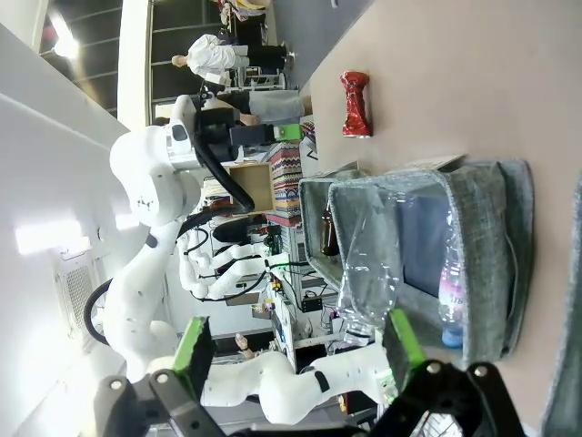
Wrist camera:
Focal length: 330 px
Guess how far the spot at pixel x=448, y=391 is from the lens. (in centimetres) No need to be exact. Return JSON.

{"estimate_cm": 9}

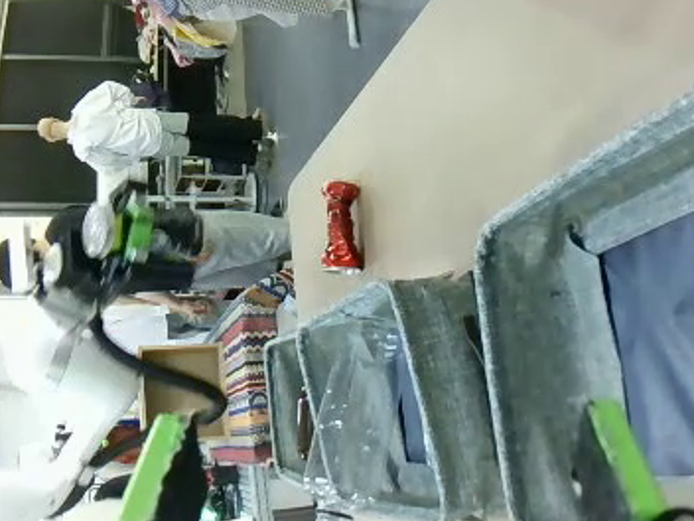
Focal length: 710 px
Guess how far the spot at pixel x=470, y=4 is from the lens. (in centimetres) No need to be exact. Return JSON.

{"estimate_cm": 65}

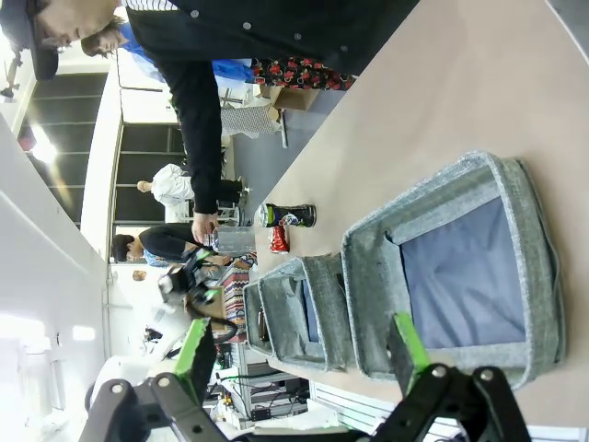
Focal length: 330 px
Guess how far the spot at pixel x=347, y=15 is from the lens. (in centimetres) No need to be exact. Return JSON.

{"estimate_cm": 54}

